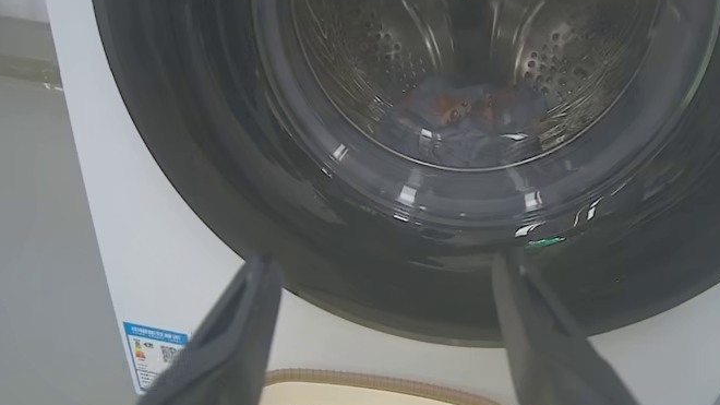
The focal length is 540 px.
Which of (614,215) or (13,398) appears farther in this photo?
(13,398)

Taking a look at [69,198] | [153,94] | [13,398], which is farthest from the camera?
[69,198]

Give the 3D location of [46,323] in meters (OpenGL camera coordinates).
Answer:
(-0.385, -0.148, -0.689)

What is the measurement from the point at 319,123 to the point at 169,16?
11.8cm

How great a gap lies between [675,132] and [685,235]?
0.07 metres

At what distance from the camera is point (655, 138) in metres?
0.32

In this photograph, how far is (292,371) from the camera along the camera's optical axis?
496 mm

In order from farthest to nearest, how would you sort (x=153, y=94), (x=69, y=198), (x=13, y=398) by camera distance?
(x=69, y=198)
(x=13, y=398)
(x=153, y=94)

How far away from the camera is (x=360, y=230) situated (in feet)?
1.28

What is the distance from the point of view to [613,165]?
34.8cm

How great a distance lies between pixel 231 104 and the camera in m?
0.36

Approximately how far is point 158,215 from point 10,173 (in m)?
0.61

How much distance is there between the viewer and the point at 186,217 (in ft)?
1.43

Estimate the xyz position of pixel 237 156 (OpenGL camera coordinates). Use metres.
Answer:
(-0.083, 0.032, -0.369)

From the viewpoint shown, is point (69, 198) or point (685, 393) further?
point (69, 198)

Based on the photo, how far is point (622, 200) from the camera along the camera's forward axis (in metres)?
0.34

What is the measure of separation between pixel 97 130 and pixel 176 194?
73 millimetres

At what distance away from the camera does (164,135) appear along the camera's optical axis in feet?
1.18

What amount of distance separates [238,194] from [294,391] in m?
0.21

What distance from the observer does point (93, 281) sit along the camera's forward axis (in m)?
0.73

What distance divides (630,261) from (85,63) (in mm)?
393

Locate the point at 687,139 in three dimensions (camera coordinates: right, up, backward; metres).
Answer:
(0.197, 0.038, -0.307)
